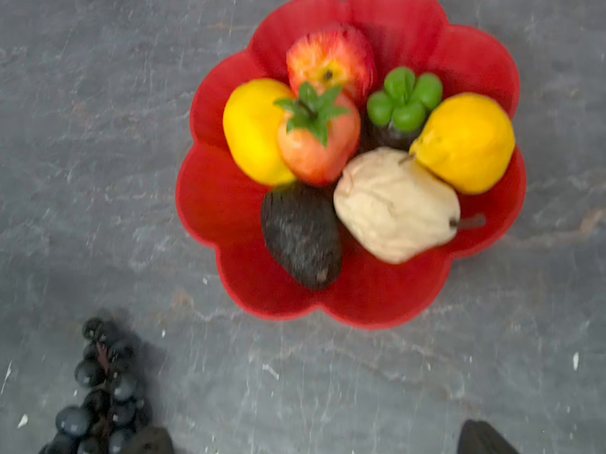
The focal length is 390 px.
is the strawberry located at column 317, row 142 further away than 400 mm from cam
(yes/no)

no

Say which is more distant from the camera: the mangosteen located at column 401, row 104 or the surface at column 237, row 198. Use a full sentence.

Looking at the mangosteen located at column 401, row 104 and the surface at column 237, row 198, the one further back is the surface at column 237, row 198.

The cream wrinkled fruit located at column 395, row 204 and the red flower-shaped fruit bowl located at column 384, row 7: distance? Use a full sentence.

The 3D distance between the cream wrinkled fruit located at column 395, row 204 and the red flower-shaped fruit bowl located at column 384, row 7 comes to 168 mm.

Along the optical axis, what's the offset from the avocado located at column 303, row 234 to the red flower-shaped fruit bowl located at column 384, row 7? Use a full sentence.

Taking the avocado located at column 303, row 234 as the reference, the red flower-shaped fruit bowl located at column 384, row 7 is farther away by 51 mm.

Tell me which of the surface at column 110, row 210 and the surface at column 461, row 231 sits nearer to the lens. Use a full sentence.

Of the surface at column 110, row 210 and the surface at column 461, row 231, the one in front from the camera's view is the surface at column 461, row 231.

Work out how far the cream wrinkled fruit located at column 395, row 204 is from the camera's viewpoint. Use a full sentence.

Along the camera's viewing axis, the cream wrinkled fruit located at column 395, row 204 is 231 mm out.

